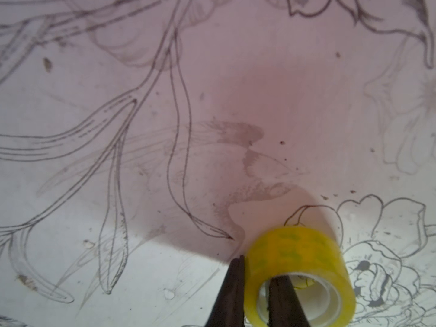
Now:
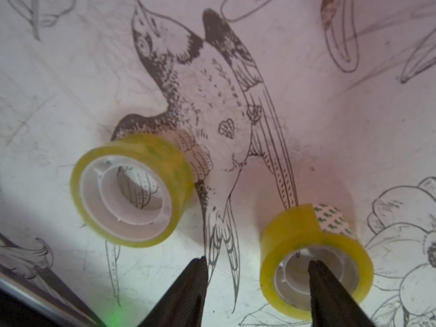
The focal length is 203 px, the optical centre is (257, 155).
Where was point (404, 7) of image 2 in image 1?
[69, 264]
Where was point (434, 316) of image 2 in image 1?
out of view
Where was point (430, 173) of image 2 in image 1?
[179, 324]
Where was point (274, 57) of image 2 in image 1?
[22, 312]
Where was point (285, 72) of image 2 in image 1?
[35, 315]
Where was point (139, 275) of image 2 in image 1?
out of view
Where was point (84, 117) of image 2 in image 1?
out of view
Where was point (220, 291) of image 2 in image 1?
out of view
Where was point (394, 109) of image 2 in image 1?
[119, 306]
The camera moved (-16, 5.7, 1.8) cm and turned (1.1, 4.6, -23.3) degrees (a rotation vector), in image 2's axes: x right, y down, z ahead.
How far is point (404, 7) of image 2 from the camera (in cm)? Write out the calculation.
Same point in image 1: (69, 264)
Lens distortion: small, but non-square pixels can throw off triangulation
Depth ≈ 7.0 cm
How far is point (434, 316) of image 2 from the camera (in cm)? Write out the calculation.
Same point in image 1: out of view, so can't triangulate
Depth ≈ 11.6 cm
